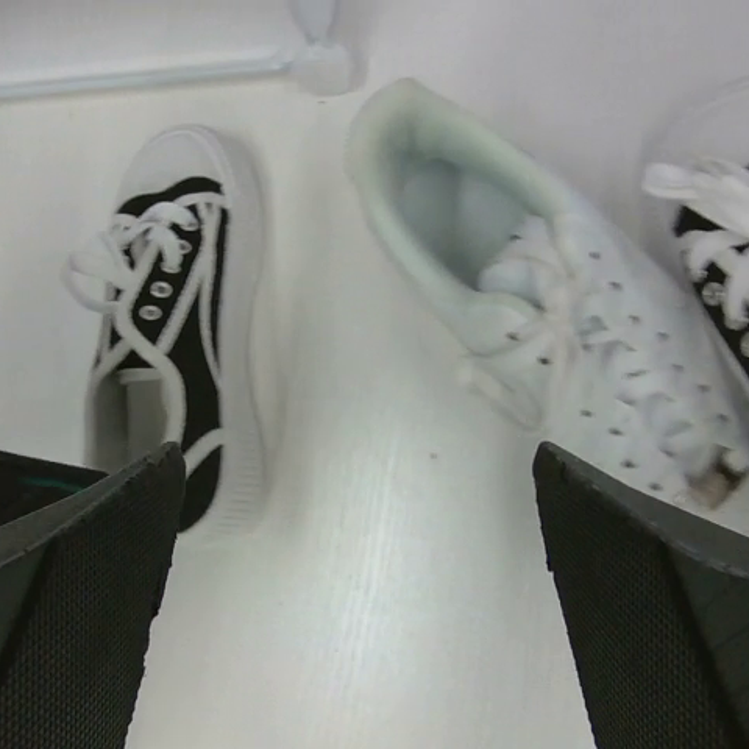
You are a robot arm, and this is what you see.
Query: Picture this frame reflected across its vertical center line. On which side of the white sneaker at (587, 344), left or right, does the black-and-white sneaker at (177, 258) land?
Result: right
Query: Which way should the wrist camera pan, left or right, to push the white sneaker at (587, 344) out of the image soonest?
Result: left
